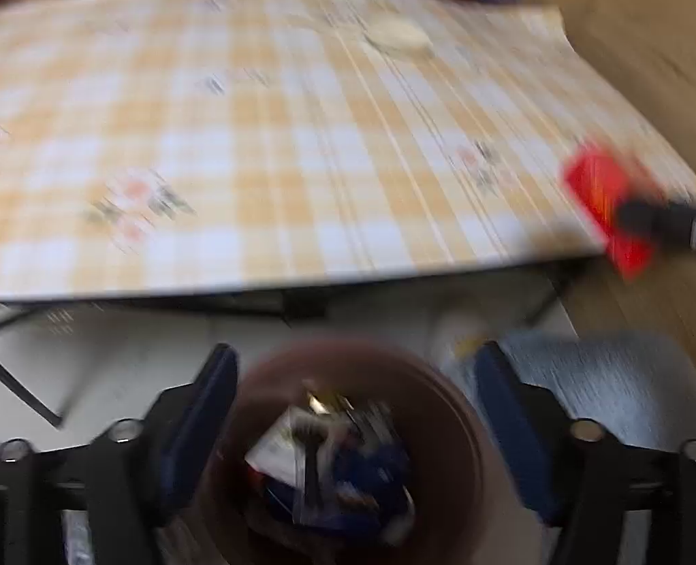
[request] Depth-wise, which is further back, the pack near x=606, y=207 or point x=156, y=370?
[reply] point x=156, y=370
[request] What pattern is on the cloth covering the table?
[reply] Checks with small flowers
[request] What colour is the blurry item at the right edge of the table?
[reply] It is mostly red.
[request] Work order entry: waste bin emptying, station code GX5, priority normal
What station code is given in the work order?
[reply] GX5
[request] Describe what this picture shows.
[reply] A gripper's two jaws are over a round bin with rubbish in it, beside a covered table, while another black gripper at the right holds a blurry red item.
